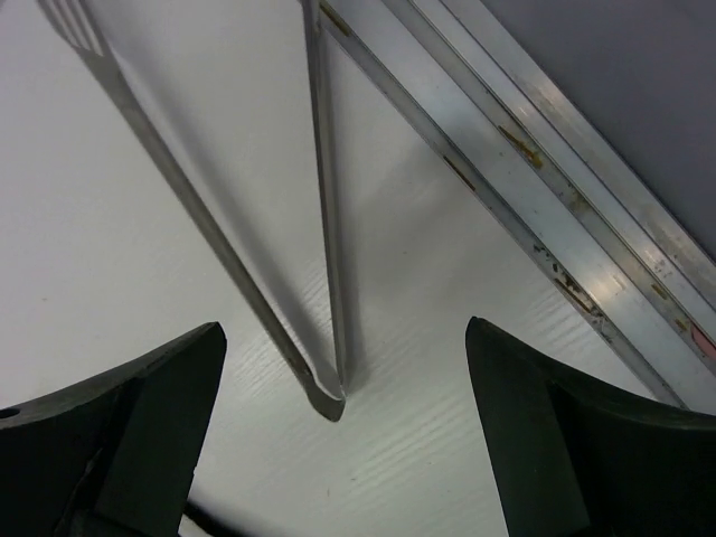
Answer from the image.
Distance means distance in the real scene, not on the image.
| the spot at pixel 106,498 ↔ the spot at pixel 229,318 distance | 17 centimeters |
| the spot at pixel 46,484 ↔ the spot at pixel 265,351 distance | 18 centimeters |
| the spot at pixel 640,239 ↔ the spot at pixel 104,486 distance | 22 centimeters |
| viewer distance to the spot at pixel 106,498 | 8 centimeters |
